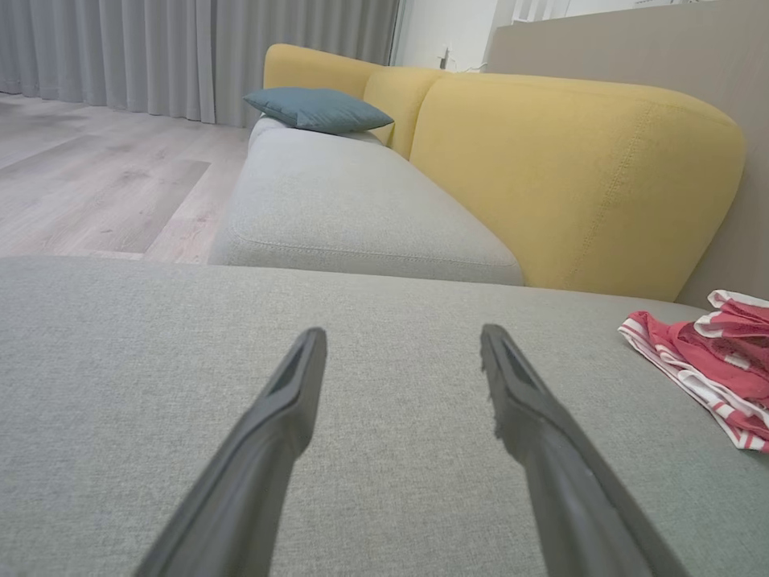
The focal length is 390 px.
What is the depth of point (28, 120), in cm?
226.6
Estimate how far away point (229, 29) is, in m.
3.064
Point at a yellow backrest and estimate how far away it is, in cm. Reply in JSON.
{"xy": [592, 167], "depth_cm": 67.2}
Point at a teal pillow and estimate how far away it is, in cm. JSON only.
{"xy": [314, 109], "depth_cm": 158.3}
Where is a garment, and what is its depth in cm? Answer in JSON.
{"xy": [746, 358], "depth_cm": 37.1}
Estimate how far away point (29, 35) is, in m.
2.729
